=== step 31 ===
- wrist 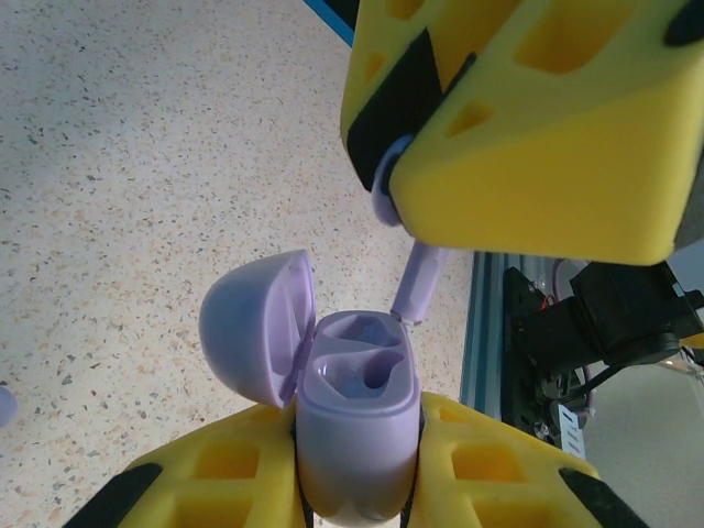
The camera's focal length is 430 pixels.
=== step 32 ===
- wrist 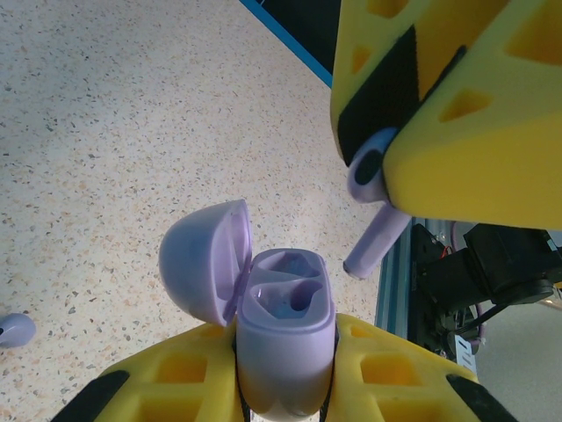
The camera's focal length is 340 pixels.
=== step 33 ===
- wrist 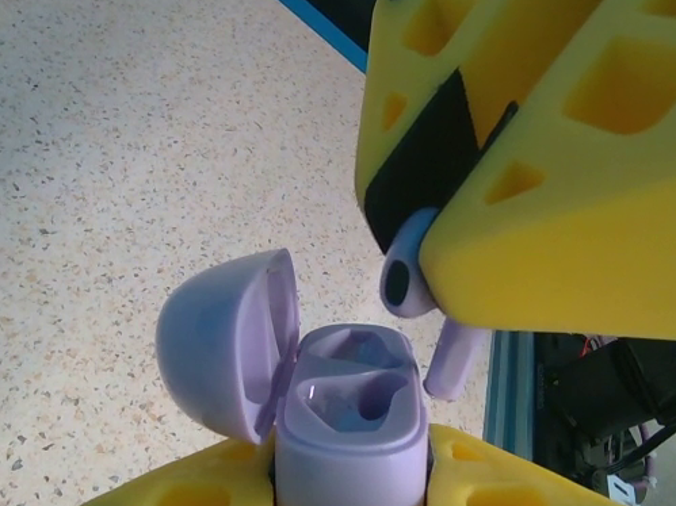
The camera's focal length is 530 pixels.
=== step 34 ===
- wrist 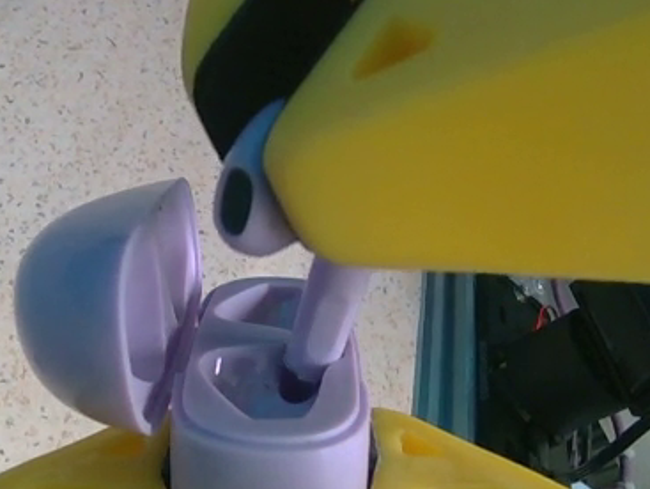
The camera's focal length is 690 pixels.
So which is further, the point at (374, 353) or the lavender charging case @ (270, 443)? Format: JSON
{"value": "point at (374, 353)"}
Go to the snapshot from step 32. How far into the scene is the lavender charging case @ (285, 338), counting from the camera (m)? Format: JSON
{"value_m": 0.060}
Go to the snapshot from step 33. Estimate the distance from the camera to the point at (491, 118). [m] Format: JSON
{"value_m": 0.076}
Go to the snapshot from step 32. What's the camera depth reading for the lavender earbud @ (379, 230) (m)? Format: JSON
{"value_m": 0.075}
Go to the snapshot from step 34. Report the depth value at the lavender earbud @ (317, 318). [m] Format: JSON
{"value_m": 0.074}
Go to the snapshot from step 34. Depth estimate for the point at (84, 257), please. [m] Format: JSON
{"value_m": 0.068}
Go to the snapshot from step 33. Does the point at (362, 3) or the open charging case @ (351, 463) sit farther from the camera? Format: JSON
{"value": "point at (362, 3)"}
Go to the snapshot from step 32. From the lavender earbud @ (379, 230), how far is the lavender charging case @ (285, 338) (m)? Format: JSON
{"value_m": 0.031}
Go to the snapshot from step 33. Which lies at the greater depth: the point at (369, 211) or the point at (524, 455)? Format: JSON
{"value": "point at (524, 455)"}
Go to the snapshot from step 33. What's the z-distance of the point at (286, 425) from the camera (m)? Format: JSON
{"value_m": 0.065}
